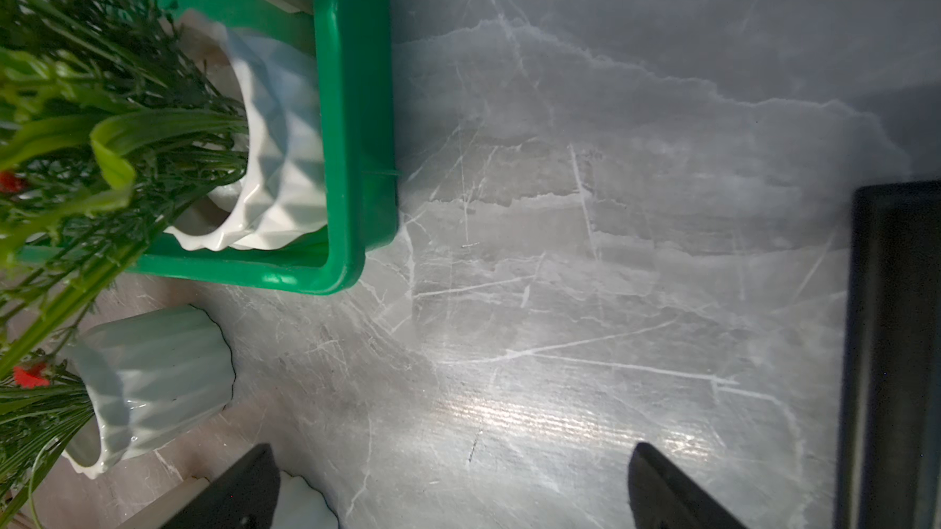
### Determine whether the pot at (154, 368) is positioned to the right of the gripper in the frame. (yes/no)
no

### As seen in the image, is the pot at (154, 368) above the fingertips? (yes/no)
yes

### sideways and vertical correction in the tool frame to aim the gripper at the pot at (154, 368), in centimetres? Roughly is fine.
left 20, then down 8

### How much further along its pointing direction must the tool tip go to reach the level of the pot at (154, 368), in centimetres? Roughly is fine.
12

